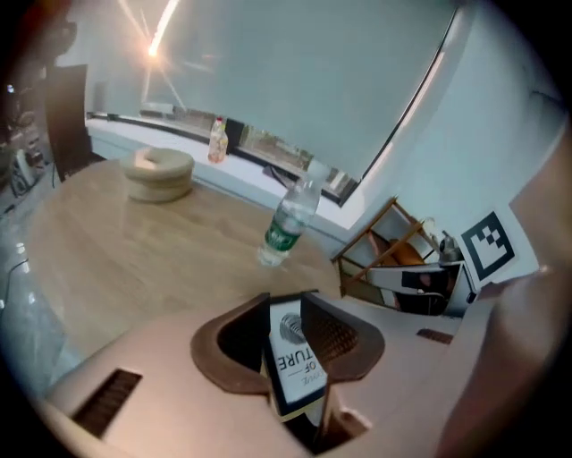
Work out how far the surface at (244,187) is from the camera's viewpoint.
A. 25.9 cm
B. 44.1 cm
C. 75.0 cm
C

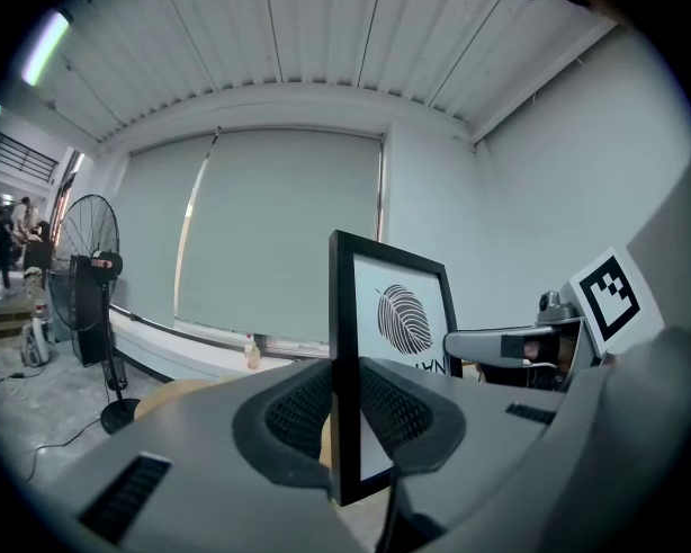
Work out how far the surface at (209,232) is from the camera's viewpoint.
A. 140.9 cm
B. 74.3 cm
A

